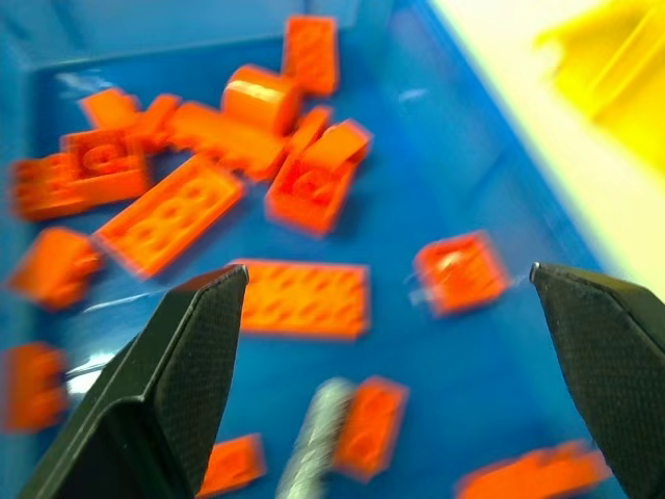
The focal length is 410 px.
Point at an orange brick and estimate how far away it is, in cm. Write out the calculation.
Pixel: (164, 220)
Endpoints: (118, 258), (226, 173)
Size in pixels = sqrt((226 - 118)^2 + (258 - 173)^2) = 137 px
Real size: about 6.2 cm
Distance from the camera = focal length * real size / size in pixels = 410 * 6.2 / 137 = 18.6 cm
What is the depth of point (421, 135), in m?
0.225
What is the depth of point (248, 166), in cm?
20.2
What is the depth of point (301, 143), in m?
0.207
